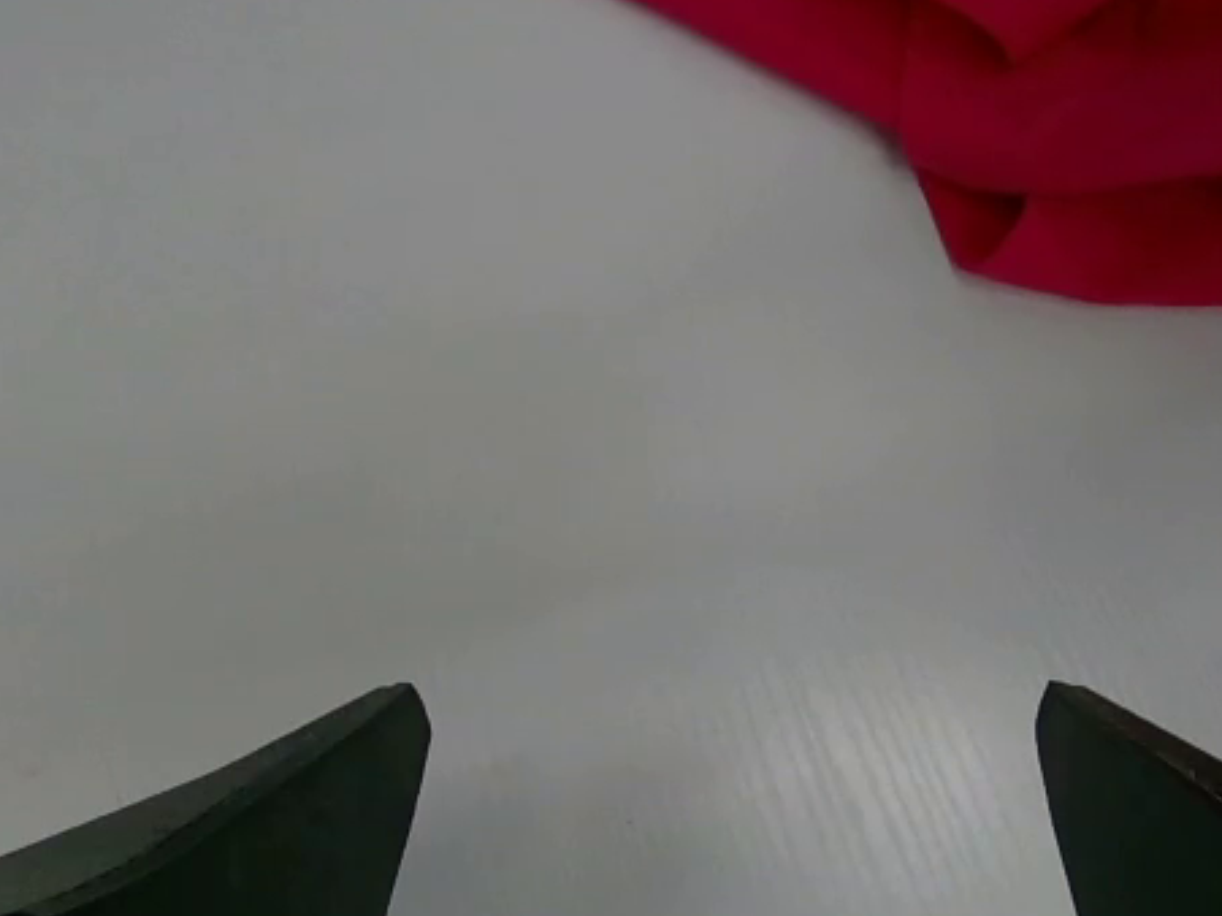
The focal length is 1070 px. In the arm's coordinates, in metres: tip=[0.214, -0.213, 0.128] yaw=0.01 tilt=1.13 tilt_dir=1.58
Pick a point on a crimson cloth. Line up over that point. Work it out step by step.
Crimson cloth: at (1142, 107)
Spot straight below the gripper: (727, 768)
Error right in the image ≈ 0.107 m
Error up in the image ≈ 0.166 m
Image right, in the arm's axes = (cos(yaw), sin(yaw)) = (cos(0.01), sin(0.01)) = (1.000, 0.010)
Image up, in the arm's axes = (-sin(yaw), cos(yaw)) = (-0.010, 1.000)
Move = error right × image right + error up × image up = 0.107 × (1.000, 0.010) + 0.166 × (-0.010, 1.000) = (0.105, 0.167) m
Target = tip + move = (0.214, -0.213) + (0.105, 0.167) = (0.319, -0.046) m
Distance to move = √(0.105² + 0.167²) = 0.197 m
Lined up before moving (within 0.02 m)? 0.197 ≥ 0.02, so no
